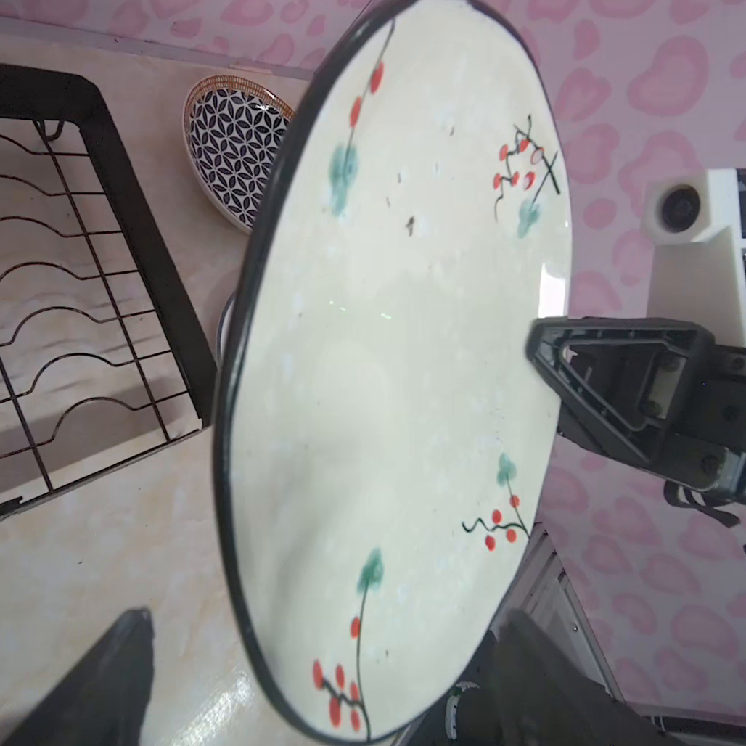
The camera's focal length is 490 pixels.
What's the forward offset of the dish rack seen at (11, 346) from the fingertips along the tool axis, in inches? Return JSON.
Answer: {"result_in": 10.2}
Left or right: which way must the jaws travel to line up with the dish rack seen at (11, 346)? Return JSON.
Answer: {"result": "left"}
